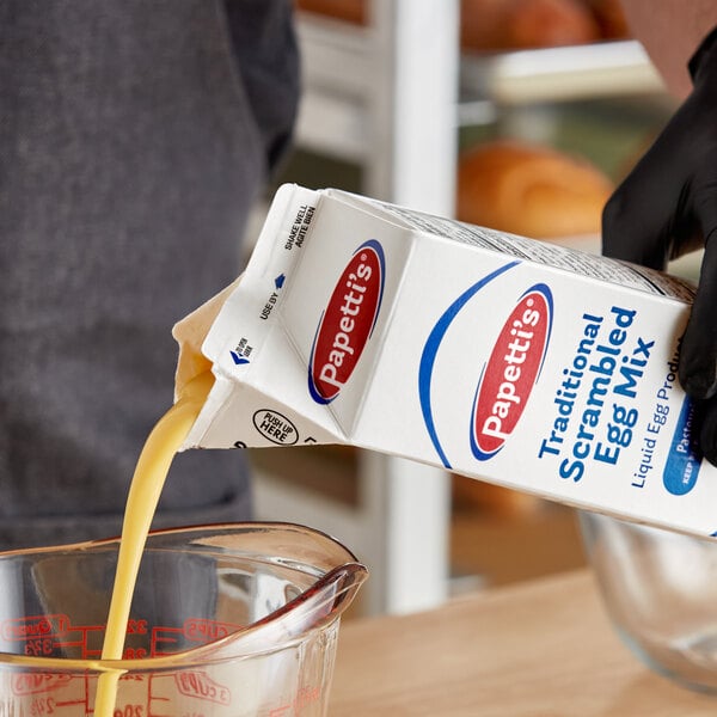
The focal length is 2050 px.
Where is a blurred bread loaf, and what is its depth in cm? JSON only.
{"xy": [529, 190], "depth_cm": 207.4}
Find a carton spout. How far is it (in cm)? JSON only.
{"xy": [196, 338], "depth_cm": 87.1}
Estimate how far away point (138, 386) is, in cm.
128.4
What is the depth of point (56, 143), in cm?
119.8
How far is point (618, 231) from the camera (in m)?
1.014
